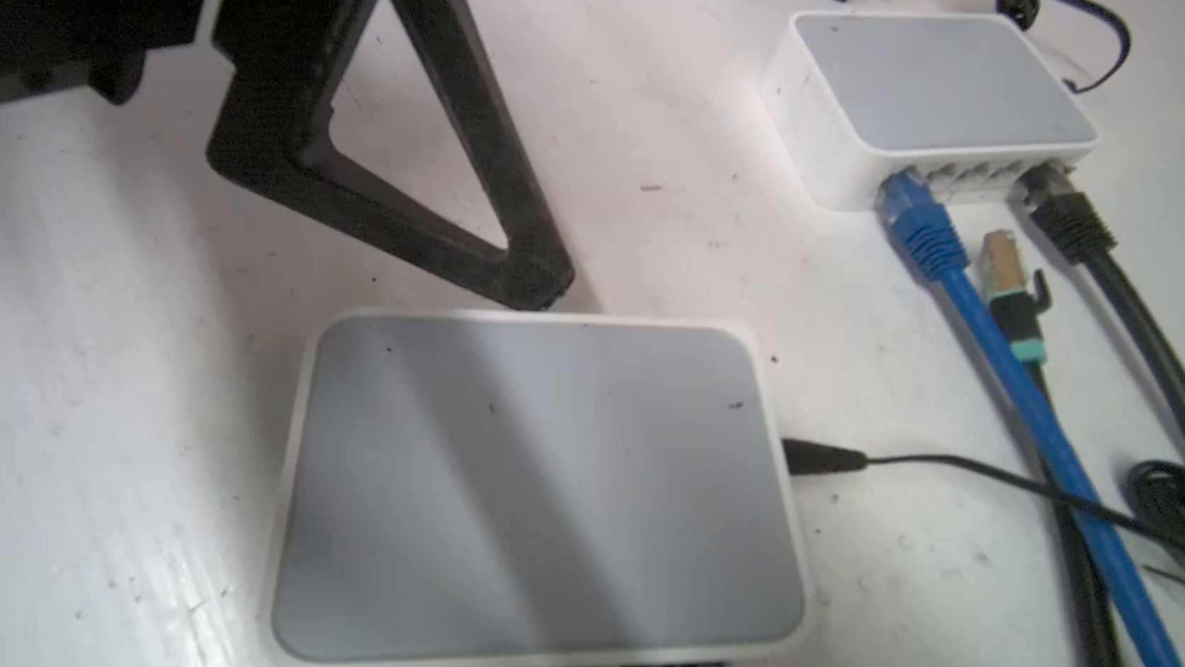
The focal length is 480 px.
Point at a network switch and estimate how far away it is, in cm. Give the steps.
Position in the image: (532, 488)
Opposite edges: (284, 484), (793, 503)
Span in the image = sqrt((793 - 284)^2 + (503 - 484)^2) = 509 px
Physical span: about 10.2 cm
Distance from the camera = focal length * physical span / span in the image = 480 * 10.2 / 509 = 9.6 cm
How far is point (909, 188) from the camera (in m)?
0.155
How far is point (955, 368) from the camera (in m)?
0.149
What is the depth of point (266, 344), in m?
0.123
